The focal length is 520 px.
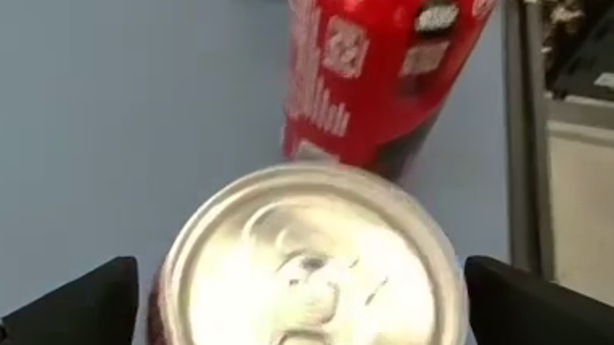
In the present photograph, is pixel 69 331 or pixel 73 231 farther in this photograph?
pixel 73 231

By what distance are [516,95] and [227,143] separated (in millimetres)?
152

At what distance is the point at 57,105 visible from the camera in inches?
10.03

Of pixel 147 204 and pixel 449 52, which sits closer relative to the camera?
pixel 449 52

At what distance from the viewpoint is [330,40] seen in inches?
6.37

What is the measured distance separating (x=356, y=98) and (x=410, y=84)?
0.059ft

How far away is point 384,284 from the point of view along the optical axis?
95 mm

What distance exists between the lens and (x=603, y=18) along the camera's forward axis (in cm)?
44.9

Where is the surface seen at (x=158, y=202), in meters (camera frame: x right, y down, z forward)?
(-0.068, 0.014, 0.231)

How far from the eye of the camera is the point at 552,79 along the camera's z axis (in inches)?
19.89

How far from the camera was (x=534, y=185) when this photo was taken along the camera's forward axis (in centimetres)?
25.2

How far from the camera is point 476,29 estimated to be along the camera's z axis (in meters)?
0.17

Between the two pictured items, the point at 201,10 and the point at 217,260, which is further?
the point at 201,10

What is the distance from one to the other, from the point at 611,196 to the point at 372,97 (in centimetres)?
128.1

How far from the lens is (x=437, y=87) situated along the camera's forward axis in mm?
181

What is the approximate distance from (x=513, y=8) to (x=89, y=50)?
24.5cm

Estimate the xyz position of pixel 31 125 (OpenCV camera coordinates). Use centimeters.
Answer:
(-13.7, -2.3, 24.7)
